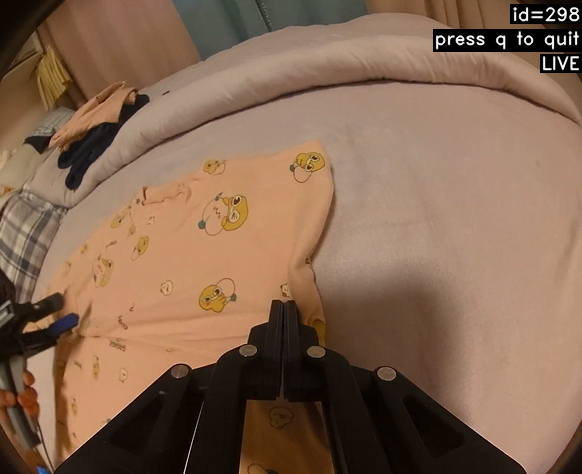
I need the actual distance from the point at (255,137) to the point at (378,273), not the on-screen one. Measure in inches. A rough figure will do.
8
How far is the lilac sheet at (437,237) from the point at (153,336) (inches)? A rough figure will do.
8
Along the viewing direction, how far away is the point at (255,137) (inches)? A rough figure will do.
10
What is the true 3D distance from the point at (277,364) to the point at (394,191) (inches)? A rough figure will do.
5
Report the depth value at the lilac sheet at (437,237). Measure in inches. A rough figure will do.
5
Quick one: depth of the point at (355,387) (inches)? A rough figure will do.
2
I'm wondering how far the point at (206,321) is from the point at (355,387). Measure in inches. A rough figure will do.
4
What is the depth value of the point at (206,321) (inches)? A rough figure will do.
5
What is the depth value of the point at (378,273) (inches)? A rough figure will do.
5
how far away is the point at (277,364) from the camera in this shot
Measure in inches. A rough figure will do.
3
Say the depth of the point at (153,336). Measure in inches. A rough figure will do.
5
